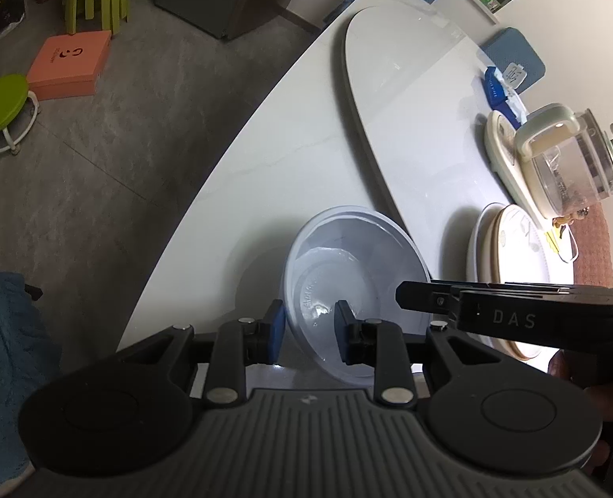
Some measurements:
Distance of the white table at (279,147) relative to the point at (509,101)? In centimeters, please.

approx 55.2 centimeters

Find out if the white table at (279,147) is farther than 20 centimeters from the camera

yep

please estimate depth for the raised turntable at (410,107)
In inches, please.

I'd estimate 13.2 inches.

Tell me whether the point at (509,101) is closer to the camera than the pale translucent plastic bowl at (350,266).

nope

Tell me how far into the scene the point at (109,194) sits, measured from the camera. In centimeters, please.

The camera is 85.7 centimeters from the point at (109,194).

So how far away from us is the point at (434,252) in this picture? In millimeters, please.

Somewhere near 278 millimeters.

